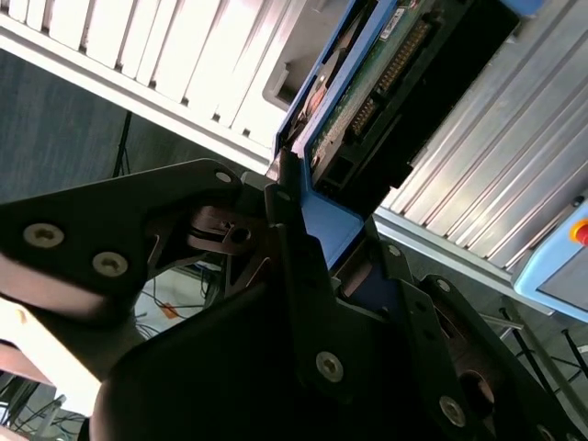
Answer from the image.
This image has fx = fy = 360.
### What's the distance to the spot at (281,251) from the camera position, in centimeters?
That's 8.9 centimeters.

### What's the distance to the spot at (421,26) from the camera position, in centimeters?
That's 10.4 centimeters.

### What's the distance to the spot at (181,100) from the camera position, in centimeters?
That's 42.5 centimeters.

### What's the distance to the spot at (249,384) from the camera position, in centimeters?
That's 6.3 centimeters.

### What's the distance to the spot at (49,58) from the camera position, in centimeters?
That's 40.0 centimeters.

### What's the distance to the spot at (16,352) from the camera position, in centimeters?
That's 7.9 centimeters.

